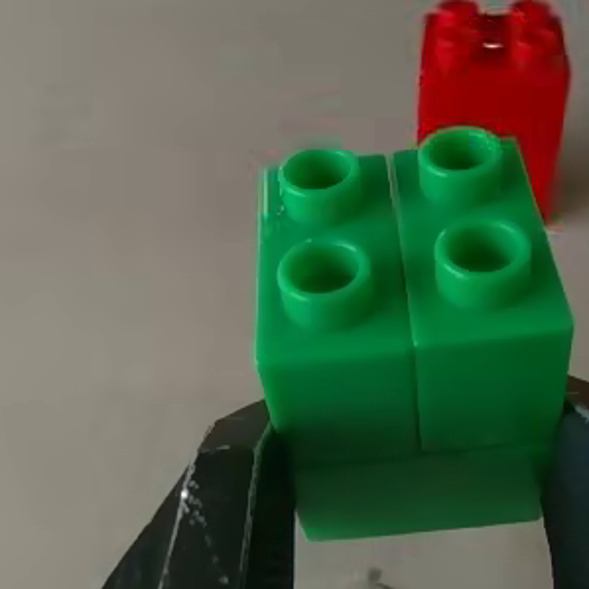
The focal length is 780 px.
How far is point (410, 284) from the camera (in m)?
0.084
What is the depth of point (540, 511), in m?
0.100
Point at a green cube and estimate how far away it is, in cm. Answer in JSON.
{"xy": [331, 306], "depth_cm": 8.0}
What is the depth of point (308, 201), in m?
0.089
